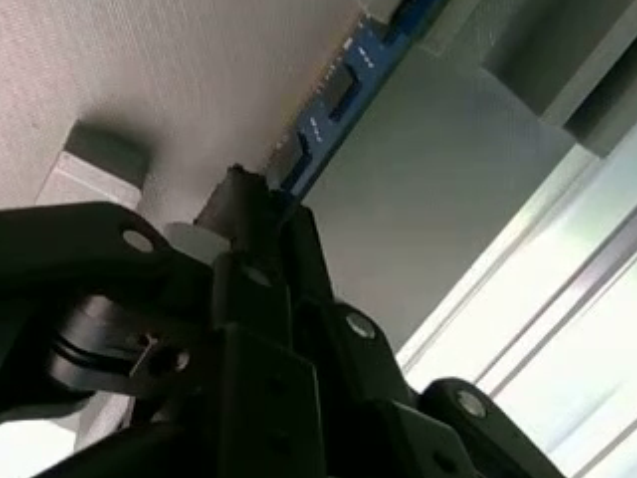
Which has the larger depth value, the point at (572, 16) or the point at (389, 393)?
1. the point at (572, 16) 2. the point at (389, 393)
1. the point at (572, 16)
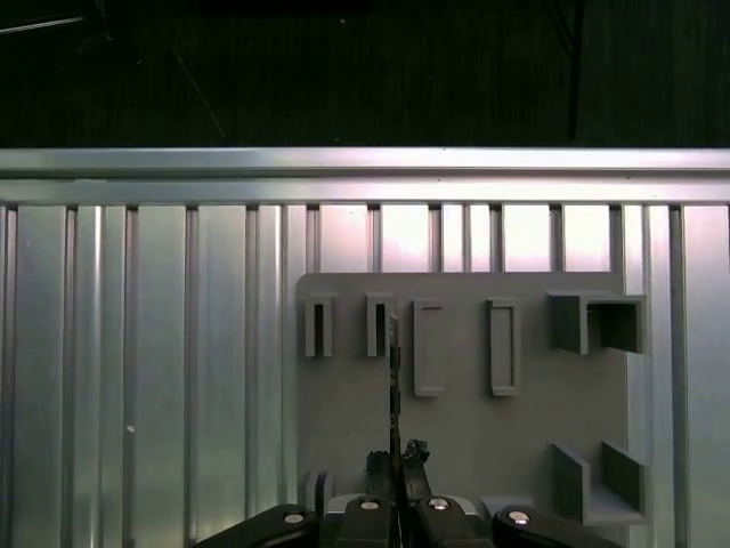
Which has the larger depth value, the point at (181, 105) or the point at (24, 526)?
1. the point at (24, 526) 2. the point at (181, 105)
2. the point at (181, 105)
